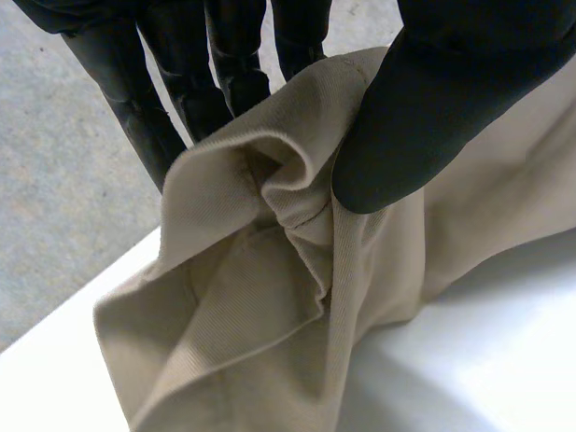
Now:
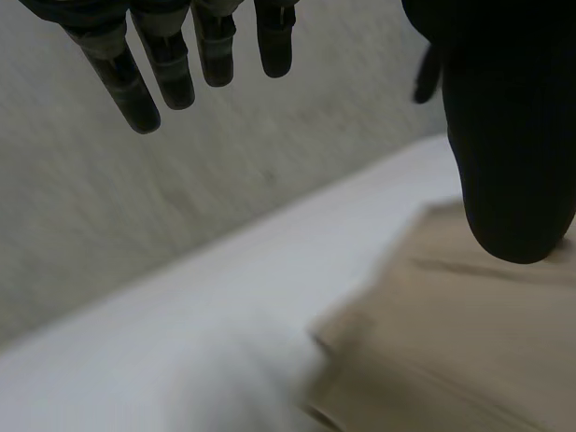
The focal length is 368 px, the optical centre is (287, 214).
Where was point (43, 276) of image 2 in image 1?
[118, 201]
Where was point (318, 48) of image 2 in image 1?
out of view
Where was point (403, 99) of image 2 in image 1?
out of view
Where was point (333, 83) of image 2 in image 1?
out of view
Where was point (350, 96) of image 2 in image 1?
out of view
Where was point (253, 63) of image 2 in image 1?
out of view
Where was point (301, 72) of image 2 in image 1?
out of view
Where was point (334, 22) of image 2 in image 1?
out of view
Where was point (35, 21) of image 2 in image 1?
out of view
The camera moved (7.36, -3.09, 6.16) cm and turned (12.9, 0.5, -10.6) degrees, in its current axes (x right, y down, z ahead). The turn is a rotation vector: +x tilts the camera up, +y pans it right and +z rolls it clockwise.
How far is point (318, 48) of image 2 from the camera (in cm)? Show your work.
Same point in image 1: out of view, so can't triangulate
Depth ≈ 74.8 cm
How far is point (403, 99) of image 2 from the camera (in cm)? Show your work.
Same point in image 1: out of view, so can't triangulate
Depth ≈ 87.0 cm
